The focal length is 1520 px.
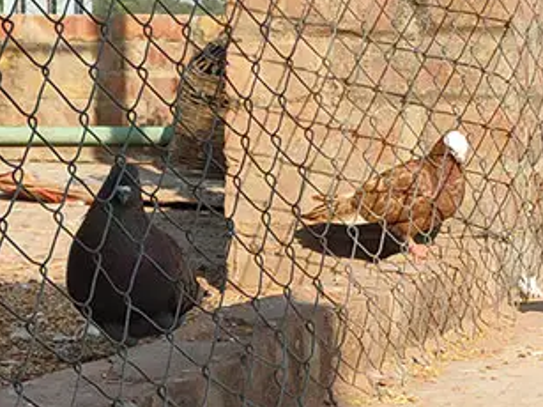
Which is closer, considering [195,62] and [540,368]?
[540,368]

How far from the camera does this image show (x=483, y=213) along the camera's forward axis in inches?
220

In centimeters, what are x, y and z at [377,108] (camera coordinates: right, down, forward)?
(38, -34, 543)

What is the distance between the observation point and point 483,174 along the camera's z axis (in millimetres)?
5518

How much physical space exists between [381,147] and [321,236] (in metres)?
0.38

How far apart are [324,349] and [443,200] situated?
4.03ft

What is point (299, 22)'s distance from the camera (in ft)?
17.1

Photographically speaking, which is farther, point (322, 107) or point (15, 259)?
point (15, 259)

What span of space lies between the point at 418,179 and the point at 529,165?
0.79 metres

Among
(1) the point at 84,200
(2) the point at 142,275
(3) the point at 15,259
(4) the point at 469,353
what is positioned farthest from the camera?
(1) the point at 84,200

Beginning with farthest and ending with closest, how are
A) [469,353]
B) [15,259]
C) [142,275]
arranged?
[15,259]
[469,353]
[142,275]

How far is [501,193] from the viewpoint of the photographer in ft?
18.4

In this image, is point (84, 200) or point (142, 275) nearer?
point (142, 275)

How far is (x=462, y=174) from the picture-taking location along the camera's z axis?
5.25 m

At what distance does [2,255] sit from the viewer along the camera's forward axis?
21.4 ft

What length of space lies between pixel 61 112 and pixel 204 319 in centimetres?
757

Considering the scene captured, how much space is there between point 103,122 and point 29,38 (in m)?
0.90

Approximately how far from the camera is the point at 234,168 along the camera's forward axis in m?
5.37

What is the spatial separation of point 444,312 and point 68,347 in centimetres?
126

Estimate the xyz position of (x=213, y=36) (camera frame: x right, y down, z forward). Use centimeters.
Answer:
(-43, -123, 1116)

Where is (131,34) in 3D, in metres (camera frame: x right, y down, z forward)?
(-1.03, -1.24, 11.19)

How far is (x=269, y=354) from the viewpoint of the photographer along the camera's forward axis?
151 inches

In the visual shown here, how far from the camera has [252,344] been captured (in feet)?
12.3
